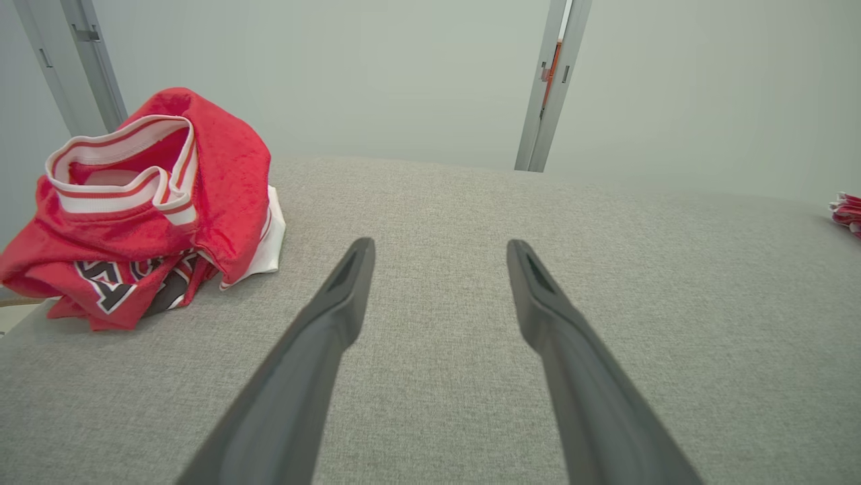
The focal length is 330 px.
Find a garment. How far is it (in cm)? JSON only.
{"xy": [180, 203], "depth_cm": 19.9}
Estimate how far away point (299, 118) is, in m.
0.775
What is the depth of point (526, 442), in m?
0.184
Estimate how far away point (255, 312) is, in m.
0.235
